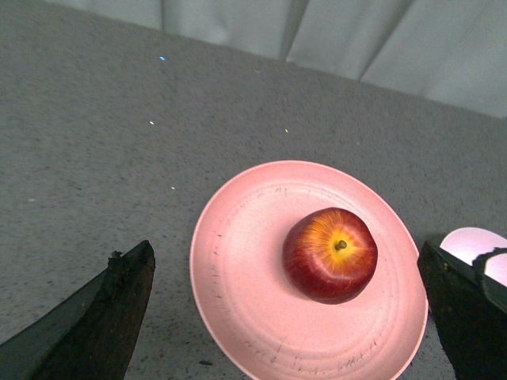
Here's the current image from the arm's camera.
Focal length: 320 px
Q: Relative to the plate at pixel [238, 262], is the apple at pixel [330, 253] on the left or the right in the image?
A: Right.
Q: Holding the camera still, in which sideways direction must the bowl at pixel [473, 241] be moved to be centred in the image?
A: Left.
